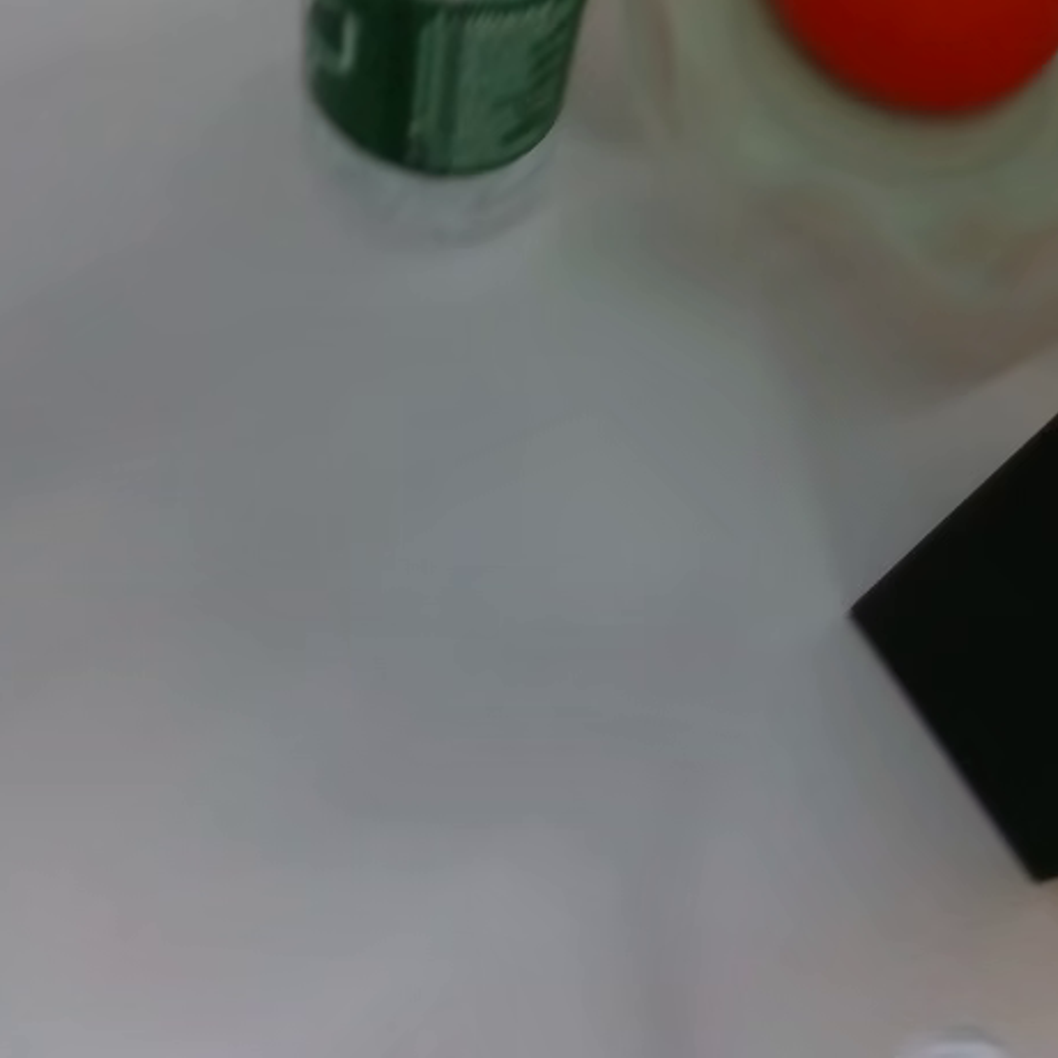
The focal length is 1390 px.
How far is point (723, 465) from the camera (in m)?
0.328
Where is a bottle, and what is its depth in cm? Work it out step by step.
Pixel: (440, 56)
Endpoints: (311, 96), (562, 96)
Size in pixels = 562 - 311 = 251 px
Actual size ~ 5.4 cm
Distance = focal length * actual size / size in pixels = 1390 * 5.4 / 251 = 29.9 cm
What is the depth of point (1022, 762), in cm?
28.6
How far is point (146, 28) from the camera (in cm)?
34.3
